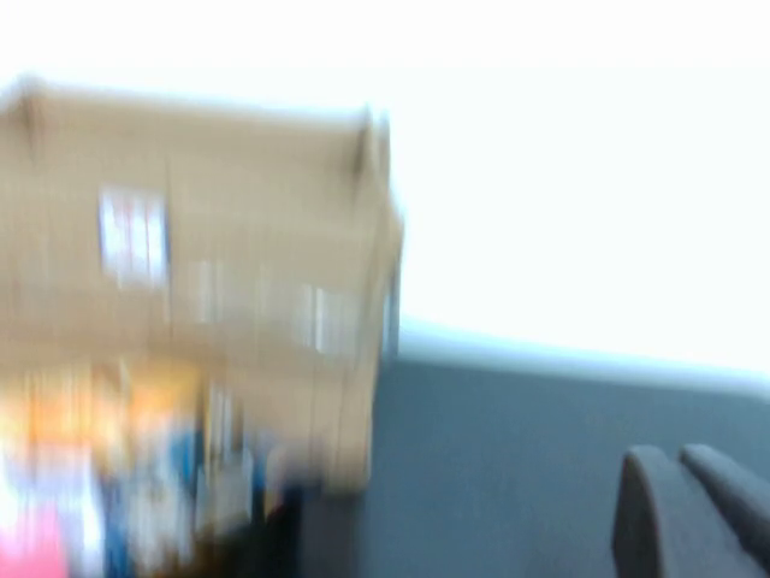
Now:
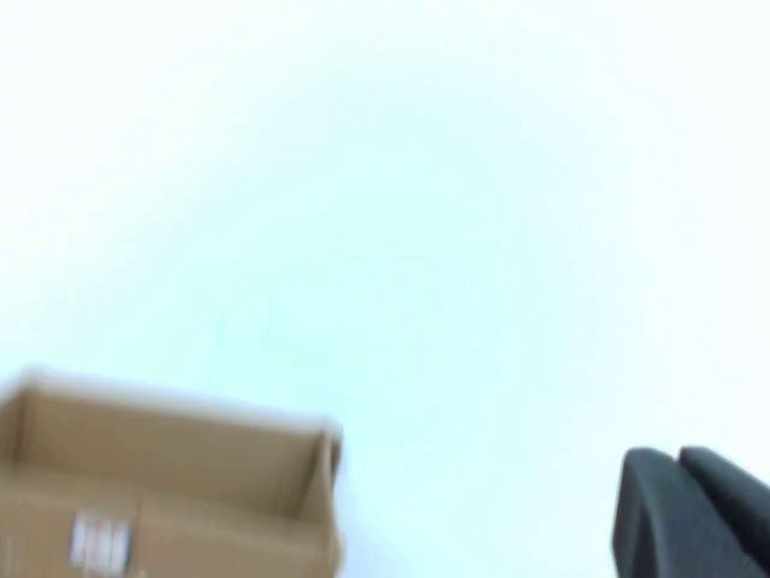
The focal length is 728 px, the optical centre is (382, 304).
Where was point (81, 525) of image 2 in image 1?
[109, 206]
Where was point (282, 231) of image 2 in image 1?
out of view
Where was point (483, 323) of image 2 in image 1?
out of view
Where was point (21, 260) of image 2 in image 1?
out of view
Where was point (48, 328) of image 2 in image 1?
[38, 21]
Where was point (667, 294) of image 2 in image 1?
out of view
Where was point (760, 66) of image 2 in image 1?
out of view
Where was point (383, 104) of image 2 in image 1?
out of view
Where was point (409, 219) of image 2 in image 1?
out of view
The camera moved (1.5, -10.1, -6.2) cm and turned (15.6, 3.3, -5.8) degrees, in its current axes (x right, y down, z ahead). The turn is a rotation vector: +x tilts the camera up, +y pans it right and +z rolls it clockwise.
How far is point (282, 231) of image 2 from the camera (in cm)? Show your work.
In image 1: out of view, so can't triangulate
Depth ≈ 59.7 cm
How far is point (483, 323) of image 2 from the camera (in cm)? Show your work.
In image 1: out of view, so can't triangulate
Depth ≈ 61.2 cm
